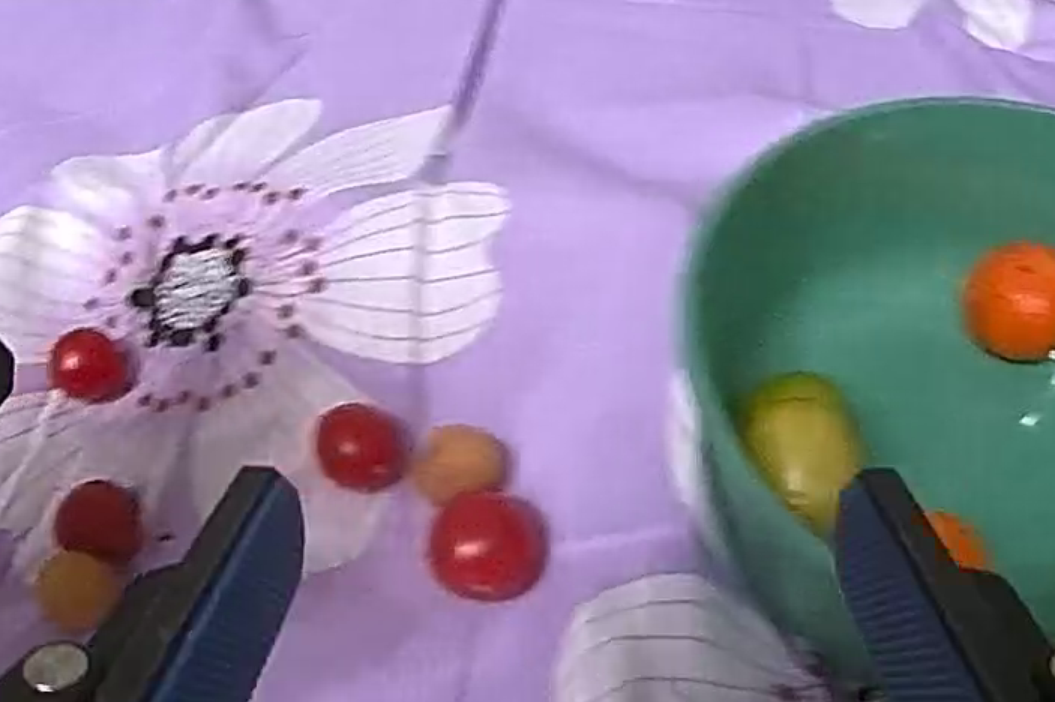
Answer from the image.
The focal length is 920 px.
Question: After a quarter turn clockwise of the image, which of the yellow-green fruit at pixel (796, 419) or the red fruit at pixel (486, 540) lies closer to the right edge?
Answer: The yellow-green fruit

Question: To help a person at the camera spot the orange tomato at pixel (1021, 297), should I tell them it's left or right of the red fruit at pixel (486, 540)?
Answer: Right

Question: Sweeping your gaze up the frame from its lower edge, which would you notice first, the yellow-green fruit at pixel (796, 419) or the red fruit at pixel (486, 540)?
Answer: The red fruit

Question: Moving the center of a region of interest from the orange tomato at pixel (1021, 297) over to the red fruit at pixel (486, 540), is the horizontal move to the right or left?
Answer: Left

